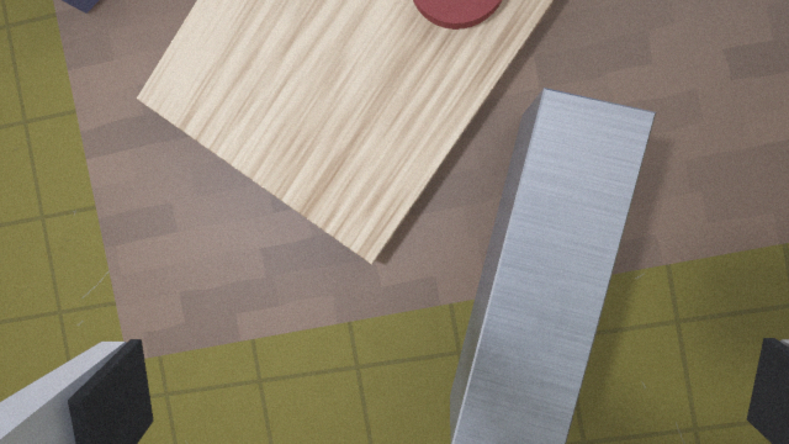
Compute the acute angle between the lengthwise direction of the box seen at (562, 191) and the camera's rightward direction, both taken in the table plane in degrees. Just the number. 76
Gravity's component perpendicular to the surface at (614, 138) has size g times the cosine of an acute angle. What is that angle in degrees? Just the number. 0
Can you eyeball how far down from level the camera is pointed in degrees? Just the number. 84
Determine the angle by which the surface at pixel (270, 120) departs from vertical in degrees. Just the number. 90
